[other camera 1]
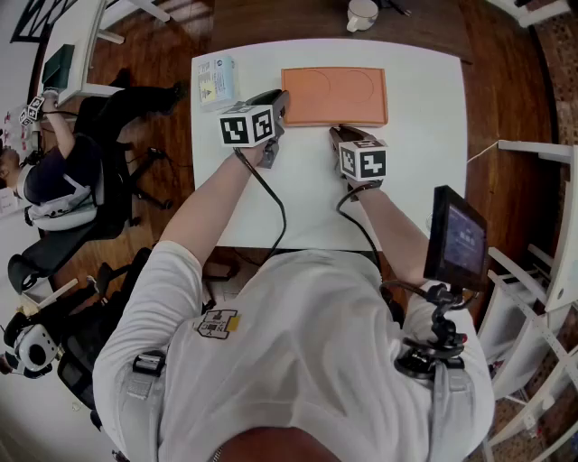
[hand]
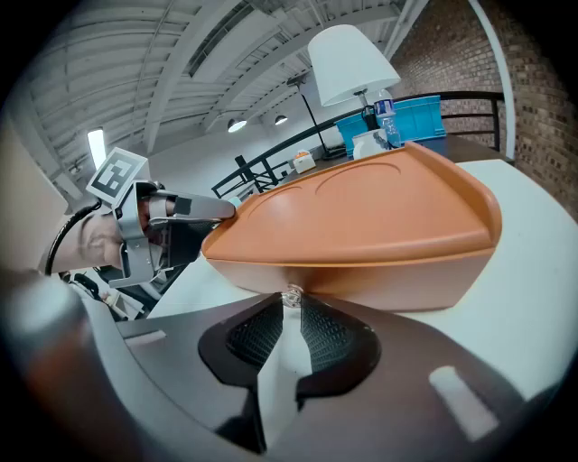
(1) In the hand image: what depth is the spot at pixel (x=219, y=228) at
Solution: 17.1 centimetres
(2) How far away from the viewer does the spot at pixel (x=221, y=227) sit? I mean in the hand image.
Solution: 17.4 centimetres
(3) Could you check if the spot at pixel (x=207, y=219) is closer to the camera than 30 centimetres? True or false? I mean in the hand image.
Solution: True
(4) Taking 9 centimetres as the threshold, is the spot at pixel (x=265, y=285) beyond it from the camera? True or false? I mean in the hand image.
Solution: True
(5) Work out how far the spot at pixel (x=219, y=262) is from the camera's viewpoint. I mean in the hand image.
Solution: 14.1 centimetres
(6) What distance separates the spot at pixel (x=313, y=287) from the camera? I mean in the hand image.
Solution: 11.0 centimetres
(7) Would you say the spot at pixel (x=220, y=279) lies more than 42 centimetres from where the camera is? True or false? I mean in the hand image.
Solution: False
